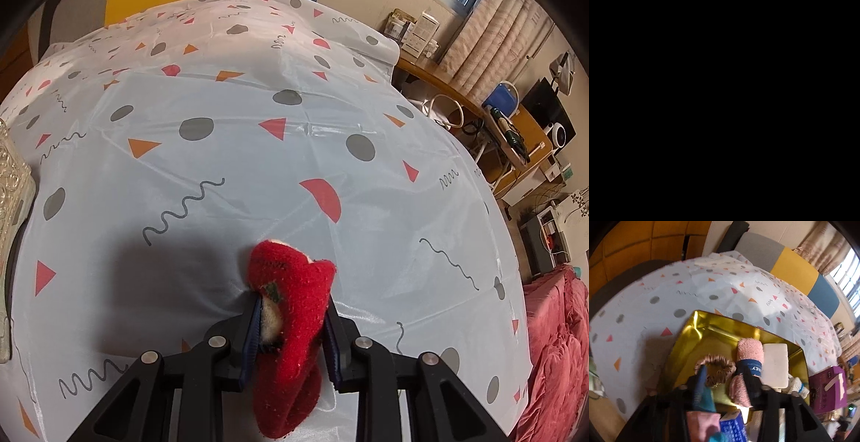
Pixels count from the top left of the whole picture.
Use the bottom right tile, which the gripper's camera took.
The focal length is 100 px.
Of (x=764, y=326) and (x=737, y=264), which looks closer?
(x=764, y=326)

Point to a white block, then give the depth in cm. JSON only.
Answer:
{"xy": [775, 362], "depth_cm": 18.5}

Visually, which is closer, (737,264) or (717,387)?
(717,387)

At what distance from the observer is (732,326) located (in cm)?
21.1

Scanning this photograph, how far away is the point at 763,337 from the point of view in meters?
0.216

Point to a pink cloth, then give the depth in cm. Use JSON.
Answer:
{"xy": [702, 422], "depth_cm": 9.1}

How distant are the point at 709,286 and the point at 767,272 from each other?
0.626m

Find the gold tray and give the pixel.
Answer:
(741,321)

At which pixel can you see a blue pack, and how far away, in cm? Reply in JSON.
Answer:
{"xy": [732, 426], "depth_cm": 9.5}

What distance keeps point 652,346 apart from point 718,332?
0.476 ft

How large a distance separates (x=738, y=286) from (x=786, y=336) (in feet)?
0.841

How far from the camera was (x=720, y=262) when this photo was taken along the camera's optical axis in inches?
21.66

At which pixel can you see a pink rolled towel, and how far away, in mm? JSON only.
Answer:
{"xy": [749, 352], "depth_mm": 174}

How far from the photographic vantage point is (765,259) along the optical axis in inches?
24.49

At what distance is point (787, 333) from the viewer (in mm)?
318

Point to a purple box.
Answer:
[827, 389]

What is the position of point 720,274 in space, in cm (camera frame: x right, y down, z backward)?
(-1.2, -26.2, -36.1)

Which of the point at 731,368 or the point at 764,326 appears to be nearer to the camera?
the point at 731,368

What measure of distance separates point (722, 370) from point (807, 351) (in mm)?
369

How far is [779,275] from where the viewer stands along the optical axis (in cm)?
65.4

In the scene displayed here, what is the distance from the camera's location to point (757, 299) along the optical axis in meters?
0.336

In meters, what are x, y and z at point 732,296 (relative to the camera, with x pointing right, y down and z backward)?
(0.031, -0.143, -0.320)

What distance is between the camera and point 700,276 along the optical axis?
0.331 meters
